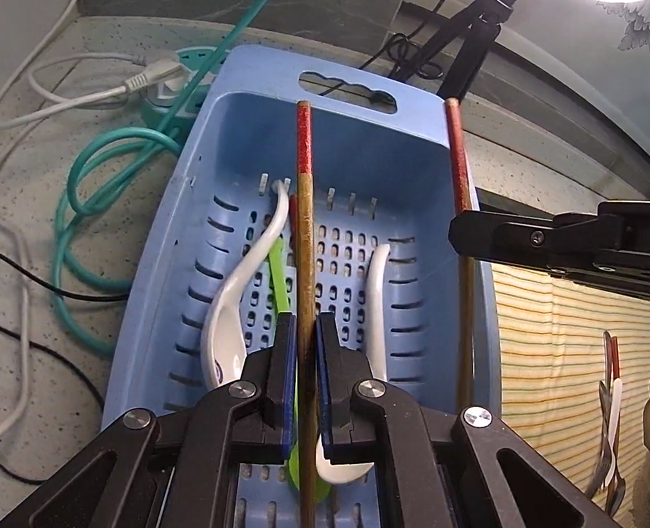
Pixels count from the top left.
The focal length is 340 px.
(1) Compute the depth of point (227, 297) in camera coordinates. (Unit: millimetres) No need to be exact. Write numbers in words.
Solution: one hundred ninety-four millimetres
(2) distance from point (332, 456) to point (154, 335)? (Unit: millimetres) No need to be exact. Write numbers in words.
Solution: one hundred four millimetres
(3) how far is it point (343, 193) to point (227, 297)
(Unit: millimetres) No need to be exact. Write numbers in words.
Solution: one hundred twenty-six millimetres
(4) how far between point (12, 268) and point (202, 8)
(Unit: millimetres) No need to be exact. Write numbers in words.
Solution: three hundred two millimetres
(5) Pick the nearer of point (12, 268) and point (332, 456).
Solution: point (332, 456)
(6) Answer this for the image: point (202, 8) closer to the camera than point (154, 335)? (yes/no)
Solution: no
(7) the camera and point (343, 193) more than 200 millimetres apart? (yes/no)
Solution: yes
